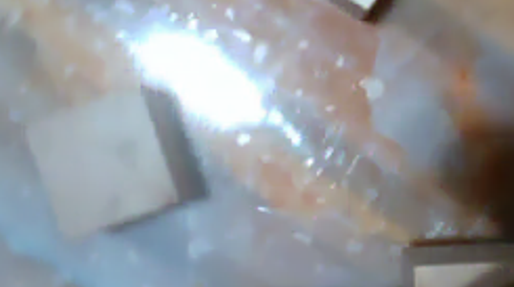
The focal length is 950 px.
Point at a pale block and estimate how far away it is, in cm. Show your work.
Pixel: (105, 172)
Edge pixels: (82, 104), (123, 223)
Size in the image = √((123 − 82)² + (223 − 104)²) = 126 px
Real size ≈ 3.0 cm
Depth = focal length × real size / size in the image = 950 × 3.0 / 126 = 22.6 cm
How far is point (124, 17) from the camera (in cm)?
26.0
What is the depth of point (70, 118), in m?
0.229
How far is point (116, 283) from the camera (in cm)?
25.9
